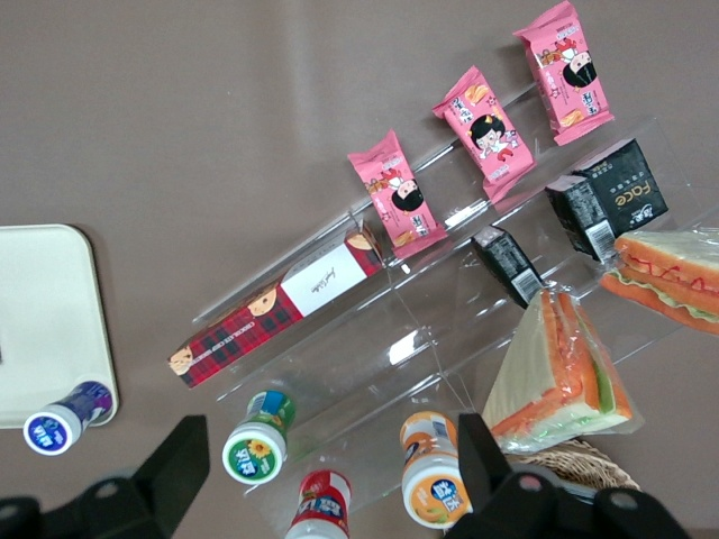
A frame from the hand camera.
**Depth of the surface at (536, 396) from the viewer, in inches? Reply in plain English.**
Along the camera's viewing axis, the surface at (536, 396) is 11.9 inches out.

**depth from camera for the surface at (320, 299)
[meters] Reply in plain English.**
In this image, the depth of the surface at (320, 299) is roughly 0.416 meters.

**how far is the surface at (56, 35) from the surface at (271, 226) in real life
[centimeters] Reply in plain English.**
Measured in 3D, the distance from the surface at (271, 226) to the surface at (56, 35) is 31.6 centimeters.

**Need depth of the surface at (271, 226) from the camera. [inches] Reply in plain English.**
Seen from the camera, the surface at (271, 226) lies at a depth of 20.3 inches.

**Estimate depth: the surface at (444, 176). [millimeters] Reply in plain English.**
The camera sees the surface at (444, 176) at a depth of 496 millimeters.

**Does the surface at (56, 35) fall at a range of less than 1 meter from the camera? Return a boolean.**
true

